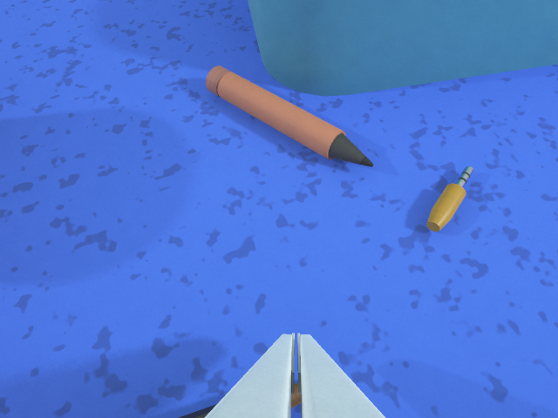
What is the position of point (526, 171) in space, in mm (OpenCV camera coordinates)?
(102, -16, 169)

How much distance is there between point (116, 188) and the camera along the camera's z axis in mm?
173

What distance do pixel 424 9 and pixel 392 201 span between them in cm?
8.2

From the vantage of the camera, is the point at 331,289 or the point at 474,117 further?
the point at 474,117

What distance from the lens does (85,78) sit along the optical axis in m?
0.22

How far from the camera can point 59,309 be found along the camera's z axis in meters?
0.14

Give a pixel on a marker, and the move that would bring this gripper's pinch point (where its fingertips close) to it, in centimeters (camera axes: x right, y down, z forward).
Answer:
[284,117], offset (-0.2, -7.7, 6.3)

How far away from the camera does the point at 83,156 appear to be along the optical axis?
18.5 cm

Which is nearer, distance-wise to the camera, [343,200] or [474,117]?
[343,200]

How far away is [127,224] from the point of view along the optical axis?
0.531ft

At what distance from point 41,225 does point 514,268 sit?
0.589 feet

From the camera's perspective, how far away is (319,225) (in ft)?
0.52

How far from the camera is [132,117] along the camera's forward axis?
0.20 metres

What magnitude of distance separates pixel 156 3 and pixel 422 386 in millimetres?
260

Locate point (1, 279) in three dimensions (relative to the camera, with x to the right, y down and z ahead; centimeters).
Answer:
(-10.2, 2.6, 15.0)

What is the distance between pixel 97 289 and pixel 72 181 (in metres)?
0.06

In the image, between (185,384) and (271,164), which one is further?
(271,164)

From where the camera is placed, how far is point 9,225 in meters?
0.16

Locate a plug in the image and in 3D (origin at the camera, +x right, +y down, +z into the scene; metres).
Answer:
(448, 202), at (0.063, -0.002, 0.152)
